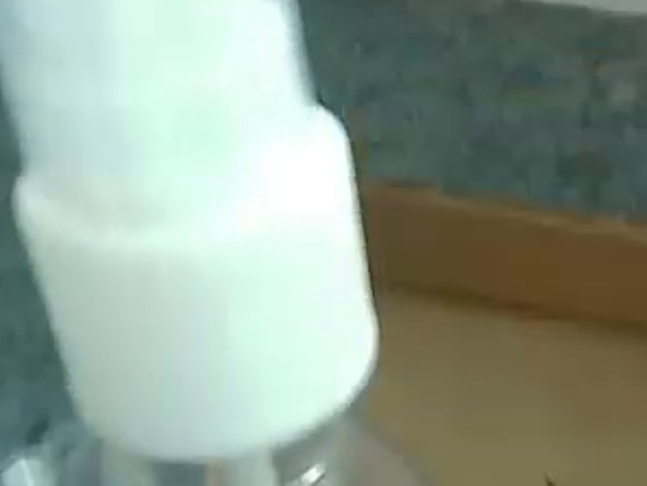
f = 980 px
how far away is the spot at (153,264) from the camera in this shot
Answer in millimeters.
Roughly 69 millimeters.
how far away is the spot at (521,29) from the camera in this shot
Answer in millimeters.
Roughly 360 millimeters.
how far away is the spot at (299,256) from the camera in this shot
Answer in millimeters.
Roughly 72 millimeters.
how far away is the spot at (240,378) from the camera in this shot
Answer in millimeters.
Roughly 74 millimeters.
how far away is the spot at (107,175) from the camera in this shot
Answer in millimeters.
Roughly 67 millimeters.
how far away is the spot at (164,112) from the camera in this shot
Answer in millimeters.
Roughly 66 millimeters.
